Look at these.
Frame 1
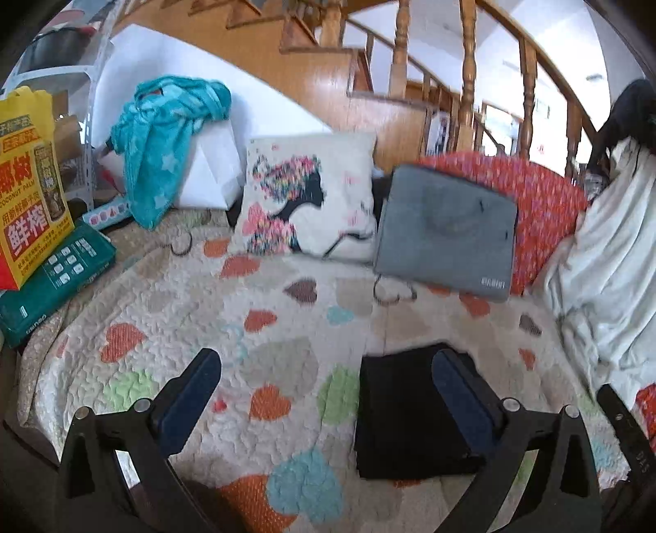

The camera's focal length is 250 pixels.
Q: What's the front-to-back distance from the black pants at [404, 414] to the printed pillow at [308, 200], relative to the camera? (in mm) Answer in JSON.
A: {"answer_mm": 312}
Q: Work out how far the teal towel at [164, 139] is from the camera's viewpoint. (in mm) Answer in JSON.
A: {"answer_mm": 484}
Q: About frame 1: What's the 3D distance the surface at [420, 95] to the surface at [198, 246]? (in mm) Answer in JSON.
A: {"answer_mm": 2318}
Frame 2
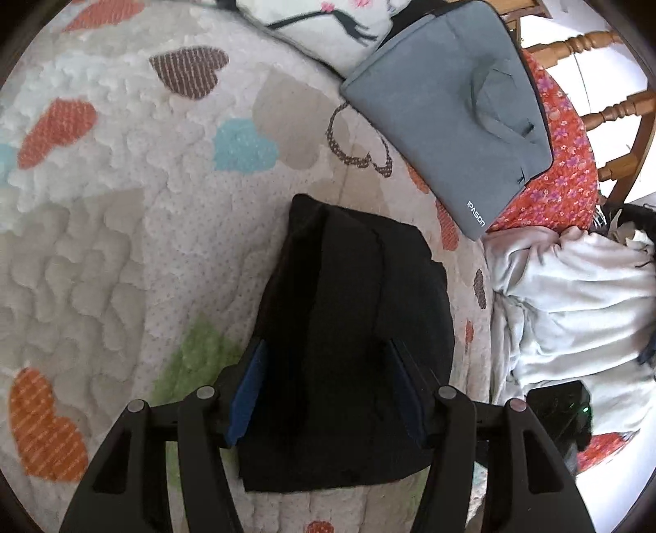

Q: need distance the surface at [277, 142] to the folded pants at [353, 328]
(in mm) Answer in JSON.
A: {"answer_mm": 155}
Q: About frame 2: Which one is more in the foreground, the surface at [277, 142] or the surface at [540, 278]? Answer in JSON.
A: {"answer": "surface at [277, 142]"}
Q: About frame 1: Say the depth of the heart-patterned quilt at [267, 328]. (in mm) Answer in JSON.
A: {"answer_mm": 414}
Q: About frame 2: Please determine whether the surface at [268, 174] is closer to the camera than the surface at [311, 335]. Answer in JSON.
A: {"answer": false}
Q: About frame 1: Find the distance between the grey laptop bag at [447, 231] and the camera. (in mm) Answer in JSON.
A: {"answer_mm": 556}
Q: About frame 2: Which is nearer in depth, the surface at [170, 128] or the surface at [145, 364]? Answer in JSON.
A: {"answer": "surface at [145, 364]"}
